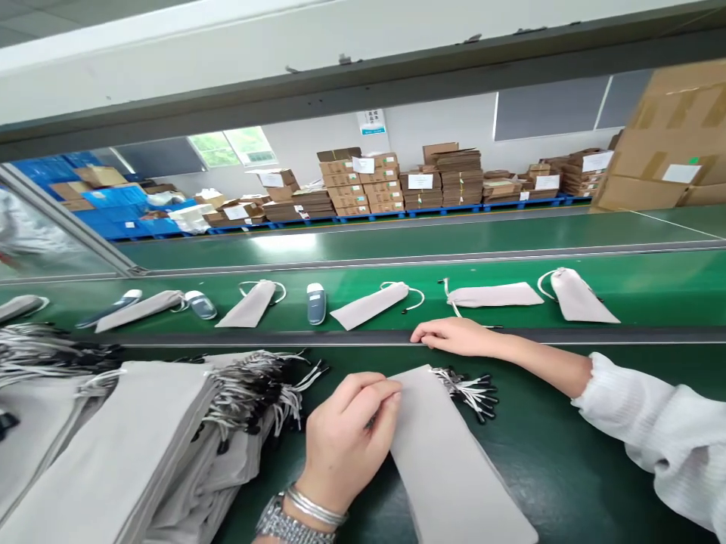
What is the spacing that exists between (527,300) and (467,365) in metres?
0.22

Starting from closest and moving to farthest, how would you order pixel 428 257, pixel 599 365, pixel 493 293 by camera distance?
pixel 599 365 < pixel 493 293 < pixel 428 257

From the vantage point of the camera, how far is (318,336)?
0.48 meters

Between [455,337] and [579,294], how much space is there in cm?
28.7

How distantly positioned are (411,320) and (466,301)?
4.78 inches

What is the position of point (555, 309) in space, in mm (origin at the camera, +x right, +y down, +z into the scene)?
(358, 94, 393)

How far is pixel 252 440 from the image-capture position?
288 mm

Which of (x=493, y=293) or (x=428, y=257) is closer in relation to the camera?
(x=493, y=293)

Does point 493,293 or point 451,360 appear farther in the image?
point 493,293

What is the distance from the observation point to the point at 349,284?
65.9 cm

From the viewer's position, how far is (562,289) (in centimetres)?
41.4

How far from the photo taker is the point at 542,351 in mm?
267

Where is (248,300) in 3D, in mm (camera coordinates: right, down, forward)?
(-265, 90, 620)

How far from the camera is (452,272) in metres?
0.63

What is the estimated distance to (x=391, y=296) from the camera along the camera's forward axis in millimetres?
522

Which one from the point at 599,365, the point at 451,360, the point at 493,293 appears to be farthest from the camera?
the point at 493,293

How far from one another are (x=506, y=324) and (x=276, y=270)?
0.68 metres

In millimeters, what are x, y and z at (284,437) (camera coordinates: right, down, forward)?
(-96, 275, 314)

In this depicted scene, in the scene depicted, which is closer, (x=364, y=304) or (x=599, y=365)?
(x=599, y=365)

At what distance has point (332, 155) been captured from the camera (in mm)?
3212

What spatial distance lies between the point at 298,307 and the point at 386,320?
0.24 m

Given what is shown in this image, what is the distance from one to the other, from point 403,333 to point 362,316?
98 mm

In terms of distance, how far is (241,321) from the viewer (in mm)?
575
